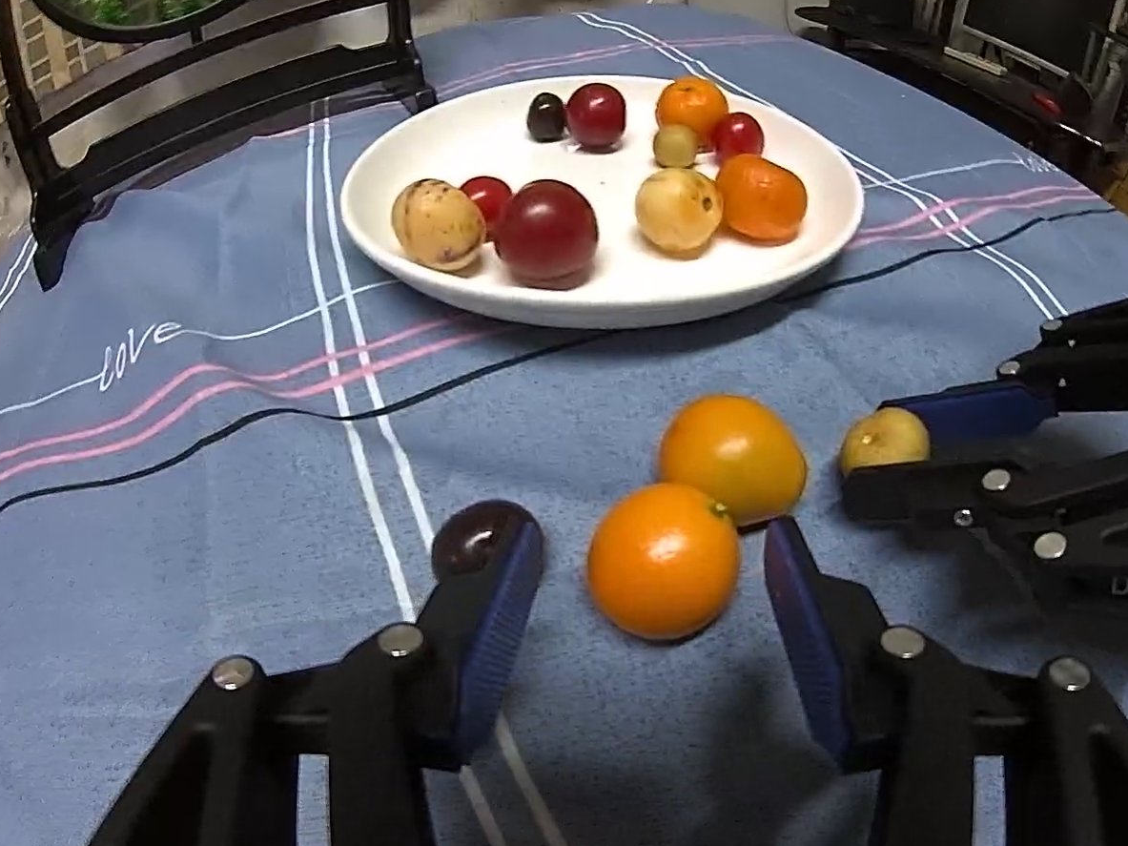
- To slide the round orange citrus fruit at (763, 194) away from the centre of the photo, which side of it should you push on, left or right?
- Left.
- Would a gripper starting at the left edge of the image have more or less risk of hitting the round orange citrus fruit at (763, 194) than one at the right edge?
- Less.
